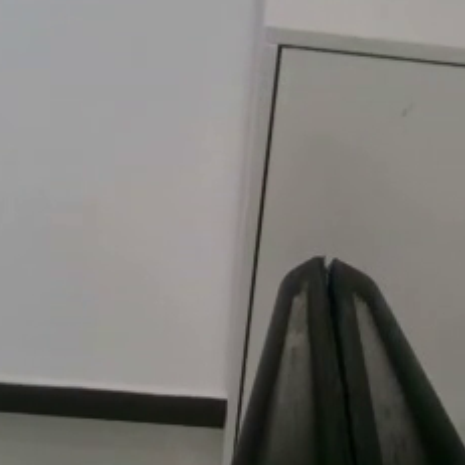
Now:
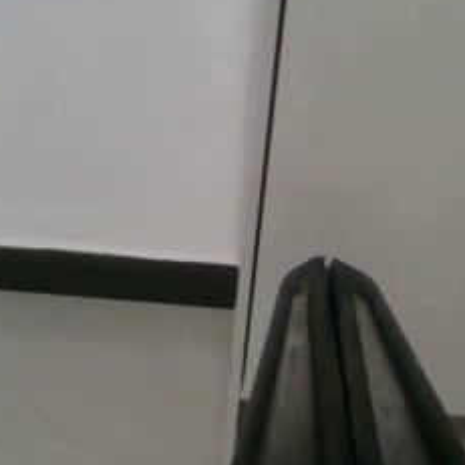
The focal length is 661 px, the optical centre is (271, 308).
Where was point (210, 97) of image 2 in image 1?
[203, 289]
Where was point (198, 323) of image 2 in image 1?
[194, 441]
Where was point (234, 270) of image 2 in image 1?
[223, 401]
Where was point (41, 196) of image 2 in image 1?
[67, 351]
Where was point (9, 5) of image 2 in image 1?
[46, 231]
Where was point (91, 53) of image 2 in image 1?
[109, 261]
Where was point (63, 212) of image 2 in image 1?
[84, 361]
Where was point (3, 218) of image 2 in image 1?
[35, 365]
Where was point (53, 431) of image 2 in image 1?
out of view
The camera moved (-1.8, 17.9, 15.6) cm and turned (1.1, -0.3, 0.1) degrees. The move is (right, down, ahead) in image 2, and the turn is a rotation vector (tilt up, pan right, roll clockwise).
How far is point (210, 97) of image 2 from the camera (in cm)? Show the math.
Match in image 1: (203, 289)
Lens distortion: small
Without the rotation = (203, 289) rotated by (-1.1, 0.3, -0.1) degrees = (206, 302)
Shift in y = 302 − 97 = 205 px
Pixels from centre = 302 − 308 = -6 px
Depth = (focal length × move down − pixels from centre × move ahead) / shift = (661 × 17.9 − (-6) × 15.6) / 205 = (11831.9 − (-93.6)) / 205 = 11925.5 / 205 = 58.2 cm
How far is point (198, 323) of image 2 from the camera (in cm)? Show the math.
Match in image 1: (194, 441)
Lens distortion: small
Without the rotation = (194, 441) rotated by (-1.1, 0.3, -0.1) degrees = (197, 454)
Shift in y = 454 − 323 = 131 px
Pixels from centre = 454 − 308 = 146 px
Depth = (focal length × move down − pixels from centre × move ahead) / shift = (661 × 17.9 − 146 × 15.6) / 131 = (11831.9 − 2277.6) / 131 = 9554.3 / 131 = 72.9 cm
